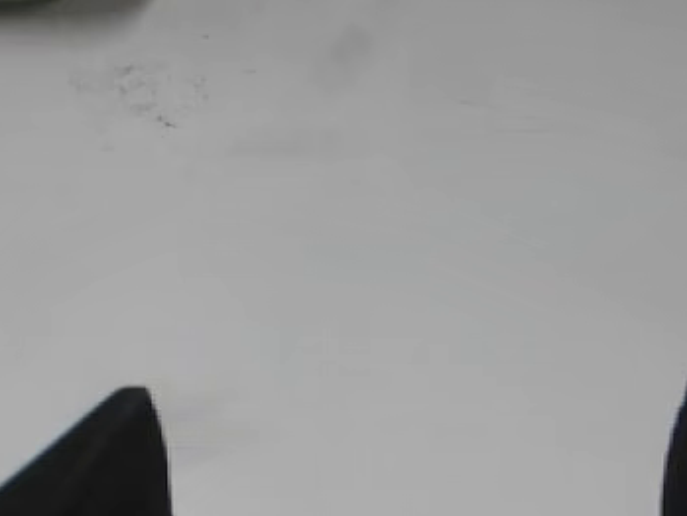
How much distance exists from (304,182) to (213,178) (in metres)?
0.039

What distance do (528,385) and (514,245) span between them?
6.9cm

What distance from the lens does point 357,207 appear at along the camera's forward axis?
41.9cm

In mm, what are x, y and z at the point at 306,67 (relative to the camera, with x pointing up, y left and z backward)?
(93, 18, -477)

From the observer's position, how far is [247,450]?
1.137ft

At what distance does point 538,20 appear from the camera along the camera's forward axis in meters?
0.501

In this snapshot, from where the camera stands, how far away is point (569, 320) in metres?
0.379

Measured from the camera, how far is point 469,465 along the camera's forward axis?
34.0 cm

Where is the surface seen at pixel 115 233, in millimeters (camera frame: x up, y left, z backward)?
(10, 94, -411)

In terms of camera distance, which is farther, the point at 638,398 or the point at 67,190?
the point at 67,190

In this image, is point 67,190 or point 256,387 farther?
point 67,190

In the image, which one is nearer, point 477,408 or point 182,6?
point 477,408

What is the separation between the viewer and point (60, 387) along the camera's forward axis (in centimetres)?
36.4

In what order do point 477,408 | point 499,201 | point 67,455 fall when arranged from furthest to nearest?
point 499,201 > point 477,408 > point 67,455

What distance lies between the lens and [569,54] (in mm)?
484

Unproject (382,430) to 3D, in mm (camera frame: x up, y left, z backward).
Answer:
(-62, -14, -350)

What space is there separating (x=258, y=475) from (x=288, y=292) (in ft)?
0.263

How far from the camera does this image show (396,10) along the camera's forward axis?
1.657 ft

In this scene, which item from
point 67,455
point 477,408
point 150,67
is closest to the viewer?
point 67,455

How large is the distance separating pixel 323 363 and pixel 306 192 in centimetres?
9.0

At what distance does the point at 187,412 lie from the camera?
356 millimetres

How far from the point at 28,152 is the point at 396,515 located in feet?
0.766

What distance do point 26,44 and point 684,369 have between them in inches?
13.48
